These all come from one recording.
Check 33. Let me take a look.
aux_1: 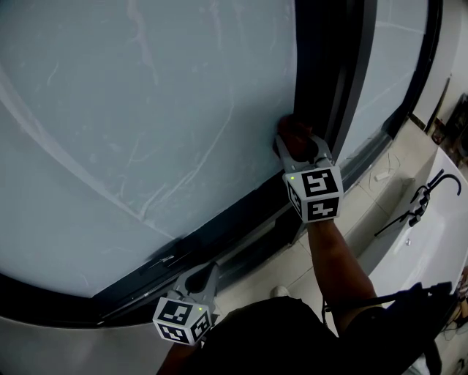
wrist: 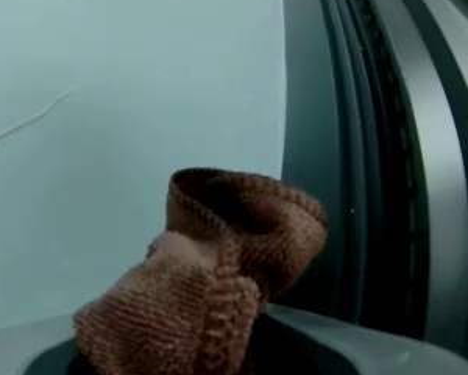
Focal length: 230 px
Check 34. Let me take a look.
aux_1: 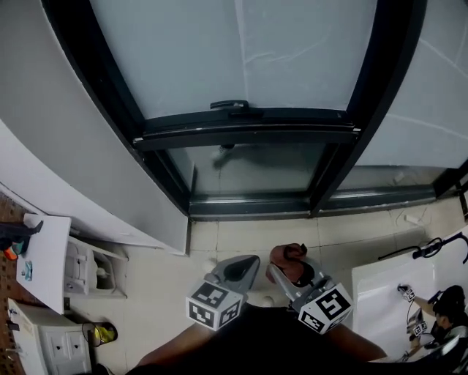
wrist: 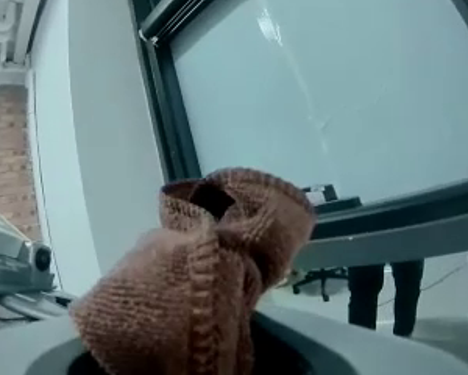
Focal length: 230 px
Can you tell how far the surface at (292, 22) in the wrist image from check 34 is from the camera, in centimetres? 54.8 cm
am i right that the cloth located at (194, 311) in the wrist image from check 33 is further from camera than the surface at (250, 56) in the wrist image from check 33 no
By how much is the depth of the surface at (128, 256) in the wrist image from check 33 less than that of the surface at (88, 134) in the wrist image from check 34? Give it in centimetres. 48.3 cm
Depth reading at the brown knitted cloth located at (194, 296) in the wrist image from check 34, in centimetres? 6.0 cm
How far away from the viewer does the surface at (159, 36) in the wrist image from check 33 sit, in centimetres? 15.5 cm
